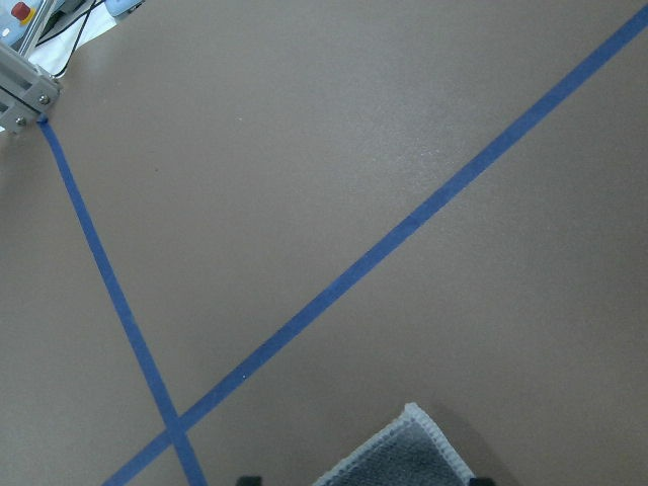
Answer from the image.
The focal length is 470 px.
The estimated depth of point (288, 218) from the camera is three hundred one millimetres.
Seen from the camera, point (328, 32) lies at a depth of three hundred fifty-three millimetres.
The camera is separated from point (560, 317) by two hundred sixteen millimetres.
In this image, the depth of point (252, 123) is roughly three hundred forty-nine millimetres.
Between point (158, 108) and point (510, 288), the one that comes first in depth is point (510, 288).
From the lens, point (403, 449) is about two hundred nineteen millimetres away.
